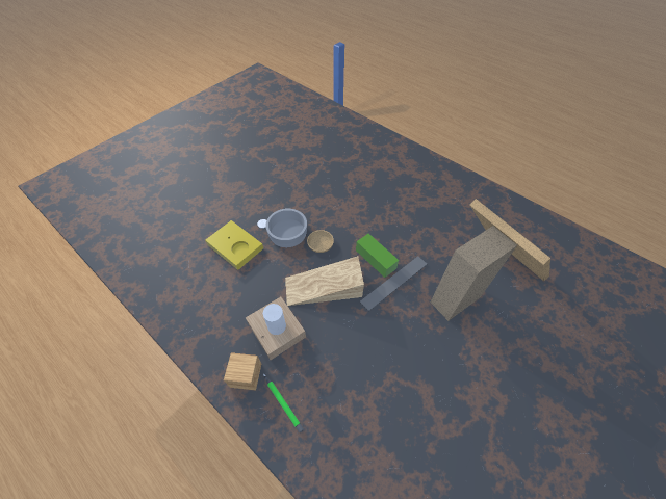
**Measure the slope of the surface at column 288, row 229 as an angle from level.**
0 deg

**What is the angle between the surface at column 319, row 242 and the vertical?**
90 deg

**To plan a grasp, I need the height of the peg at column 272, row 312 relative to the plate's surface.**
5.3 cm

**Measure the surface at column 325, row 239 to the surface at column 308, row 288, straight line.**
12.4 cm

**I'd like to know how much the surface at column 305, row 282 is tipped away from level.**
19 deg

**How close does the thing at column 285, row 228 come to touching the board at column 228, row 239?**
2.0 cm

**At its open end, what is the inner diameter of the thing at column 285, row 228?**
7.3 cm

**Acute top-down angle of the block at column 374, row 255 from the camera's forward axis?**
40 deg

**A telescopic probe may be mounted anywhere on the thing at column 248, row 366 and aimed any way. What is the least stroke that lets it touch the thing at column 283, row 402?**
0.7 cm

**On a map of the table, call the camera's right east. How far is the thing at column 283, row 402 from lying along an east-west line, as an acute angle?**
52 deg

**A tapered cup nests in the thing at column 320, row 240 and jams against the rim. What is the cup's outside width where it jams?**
5.0 cm

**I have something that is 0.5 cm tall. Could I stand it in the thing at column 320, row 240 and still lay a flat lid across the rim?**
Yes

